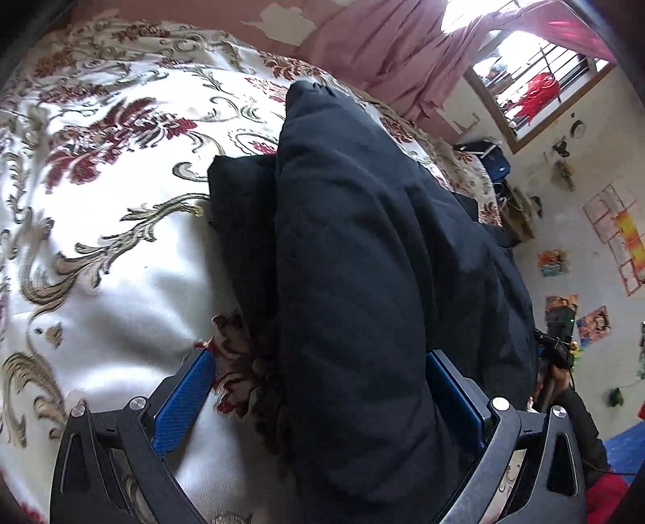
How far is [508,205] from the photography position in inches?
48.27

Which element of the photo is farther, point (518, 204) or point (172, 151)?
point (518, 204)

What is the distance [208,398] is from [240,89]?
34.9 cm

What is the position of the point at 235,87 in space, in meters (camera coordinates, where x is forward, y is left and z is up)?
(0.244, 0.111, 0.259)

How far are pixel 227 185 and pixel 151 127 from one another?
0.447 ft

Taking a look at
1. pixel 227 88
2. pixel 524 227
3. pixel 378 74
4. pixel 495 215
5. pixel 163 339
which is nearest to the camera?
pixel 163 339

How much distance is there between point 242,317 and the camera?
118 millimetres

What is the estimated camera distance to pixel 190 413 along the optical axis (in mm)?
76

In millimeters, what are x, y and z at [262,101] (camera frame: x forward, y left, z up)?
(258, 74, 234)

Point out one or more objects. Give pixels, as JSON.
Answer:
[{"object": "pink curtain", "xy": [383, 48]}, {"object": "large dark navy padded jacket", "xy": [363, 250]}]

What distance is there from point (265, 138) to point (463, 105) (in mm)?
1340

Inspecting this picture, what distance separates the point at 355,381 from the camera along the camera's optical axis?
0.071 m

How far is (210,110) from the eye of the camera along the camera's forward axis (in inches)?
7.62

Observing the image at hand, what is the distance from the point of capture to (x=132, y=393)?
72 mm

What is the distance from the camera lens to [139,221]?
0.360 ft

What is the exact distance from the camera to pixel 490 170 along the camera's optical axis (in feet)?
3.373

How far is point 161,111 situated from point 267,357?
0.248m

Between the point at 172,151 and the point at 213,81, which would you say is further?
the point at 213,81
